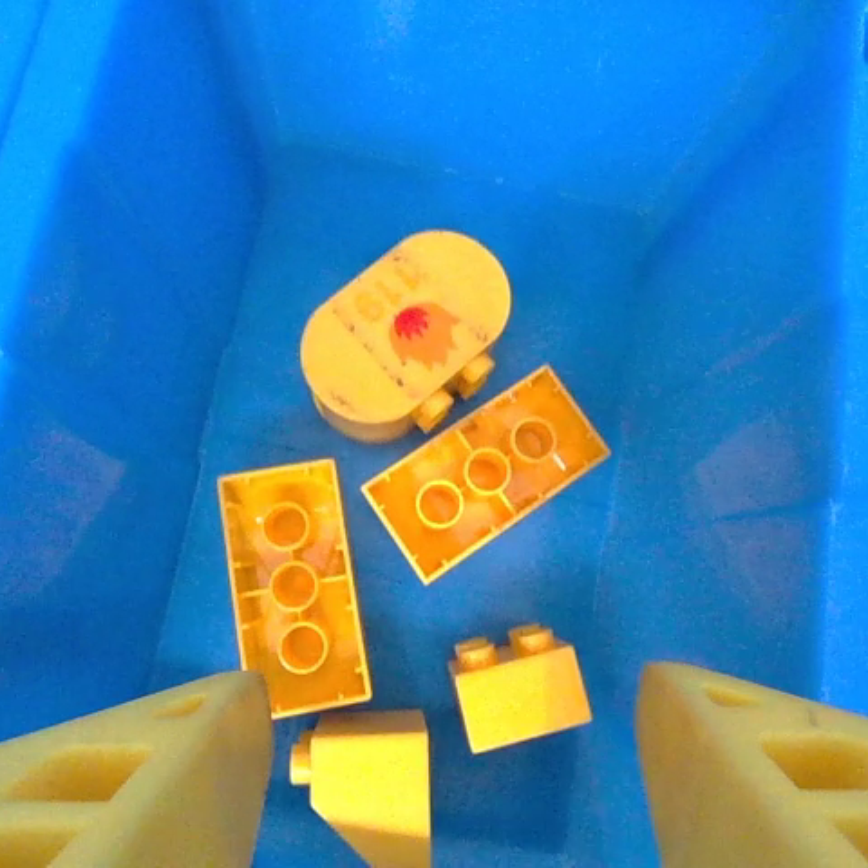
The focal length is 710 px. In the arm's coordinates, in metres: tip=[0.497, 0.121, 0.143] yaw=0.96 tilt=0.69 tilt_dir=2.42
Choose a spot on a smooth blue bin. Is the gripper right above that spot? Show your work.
Smooth blue bin: at (735, 270)
Going straight down, the gripper lands at: (418, 652)
Gap right in the image ≈ 0.071 m
Gap up in the image ≈ 0.087 m
Image right, in the arm's axes = (cos(yaw), sin(yaw)) = (cos(0.96), sin(0.96)) = (0.574, 0.819)
Image up, in the arm's axes = (-sin(yaw), cos(yaw)) = (-0.819, 0.574)
Move = gap right * image right + gap up * image up = 0.071 * (0.574, 0.819) + 0.087 * (-0.819, 0.574) = (-0.030, 0.108) m
New position = tip + move = (0.497, 0.121) + (-0.030, 0.108) = (0.467, 0.229) m
Length of the move = sqrt((-0.030)^2 + 0.108^2) = 0.112 m
Lined up (within 0.02 m)? 0.112 >= 0.02, so no
